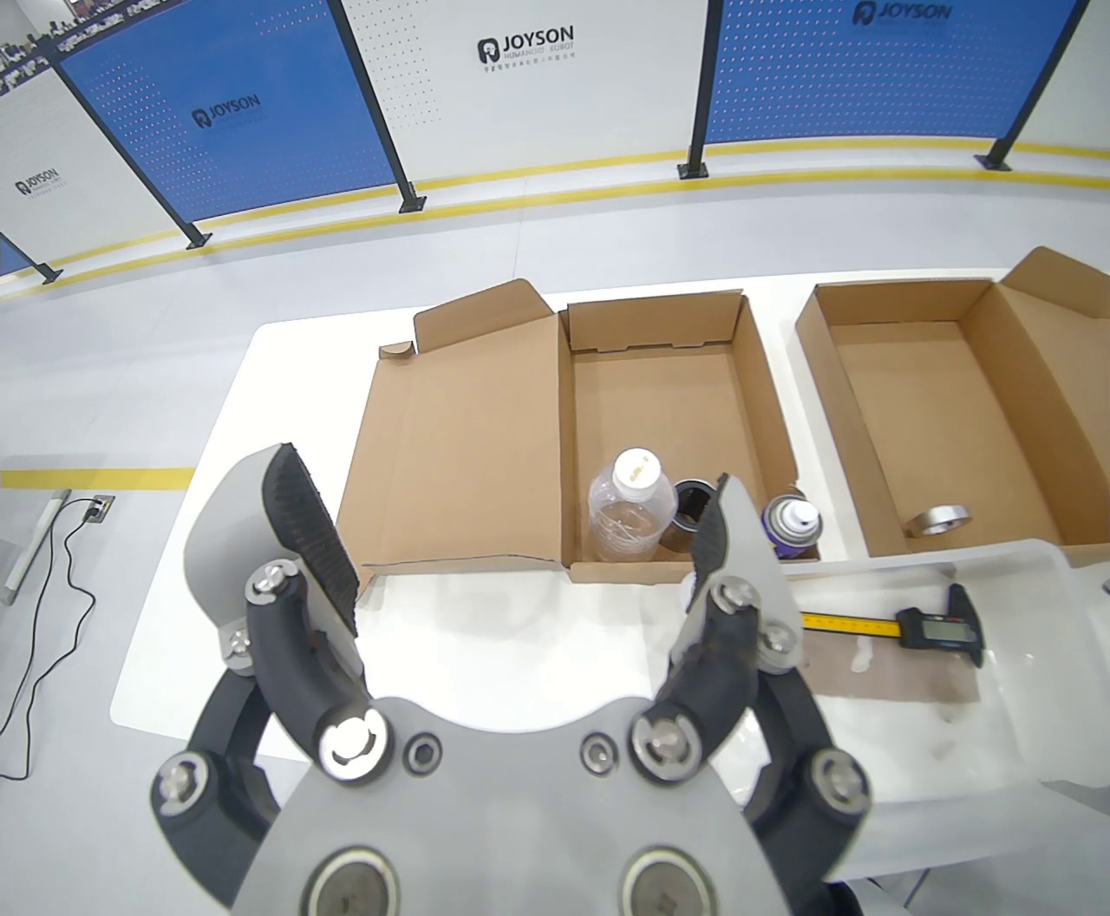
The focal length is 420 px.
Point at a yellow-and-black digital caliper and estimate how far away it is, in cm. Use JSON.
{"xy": [901, 624], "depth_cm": 34.7}
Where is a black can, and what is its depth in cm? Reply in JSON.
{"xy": [690, 506], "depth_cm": 38.0}
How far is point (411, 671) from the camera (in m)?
0.410
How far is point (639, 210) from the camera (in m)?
1.945
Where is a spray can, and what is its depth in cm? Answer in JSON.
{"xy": [791, 524], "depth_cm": 31.5}
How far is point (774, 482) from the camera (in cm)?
41.2
